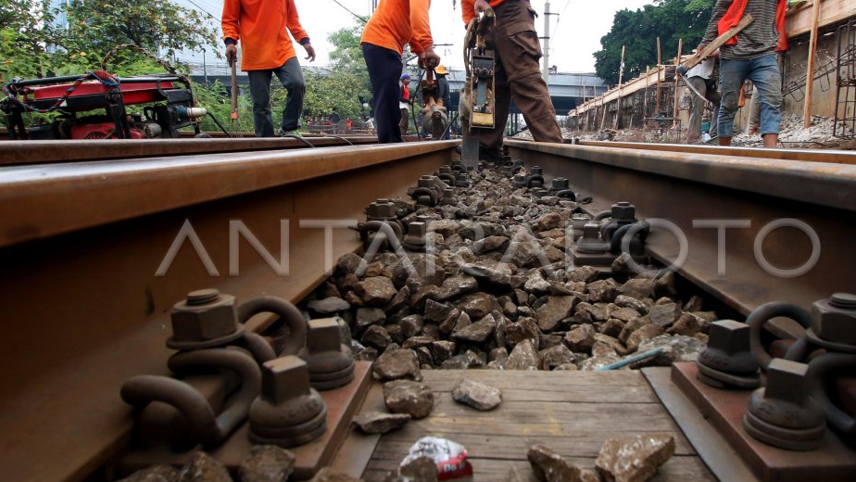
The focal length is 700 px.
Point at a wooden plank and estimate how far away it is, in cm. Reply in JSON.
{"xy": [564, 433], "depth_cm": 70.6}
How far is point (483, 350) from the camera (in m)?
1.029
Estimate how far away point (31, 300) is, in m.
0.624
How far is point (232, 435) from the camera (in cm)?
65.0
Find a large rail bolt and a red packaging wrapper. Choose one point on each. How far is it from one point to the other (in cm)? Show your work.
Large rail bolt: pixel (786, 410), depth: about 62.9 cm
Red packaging wrapper: pixel (442, 456), depth: about 64.4 cm
Difference in the image plane: about 31.4 cm
Depth difference = 64.4 - 62.9 = 1.5 cm
Straight-line distance = sqrt(difference in the image plane^2 + depth difference^2) = sqrt(31.4^2 + 1.5^2) = 31.4 cm
